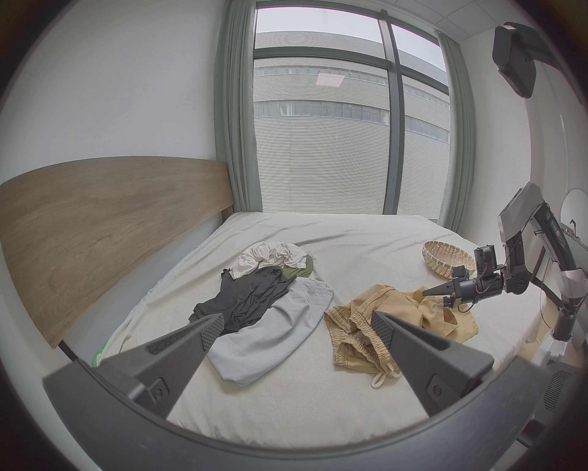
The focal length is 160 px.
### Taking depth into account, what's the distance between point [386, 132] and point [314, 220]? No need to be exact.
48in

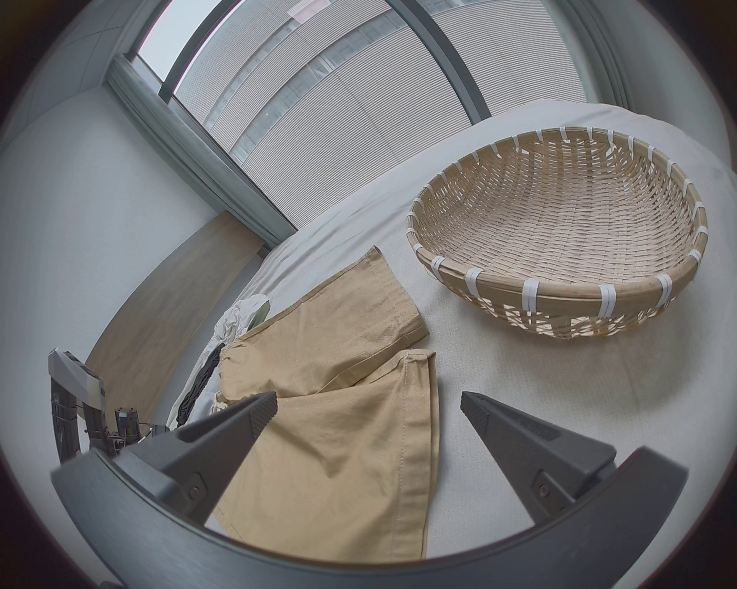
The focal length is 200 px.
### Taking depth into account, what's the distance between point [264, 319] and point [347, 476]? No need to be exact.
20in

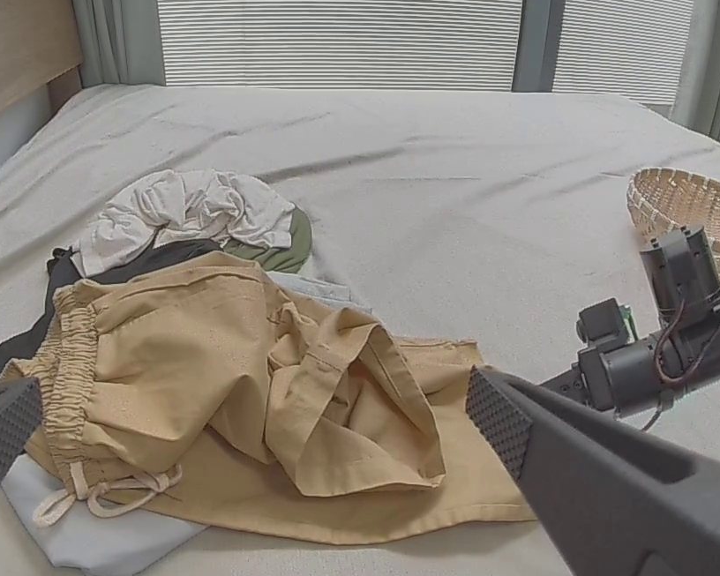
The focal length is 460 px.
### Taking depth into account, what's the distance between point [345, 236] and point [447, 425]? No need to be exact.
13in

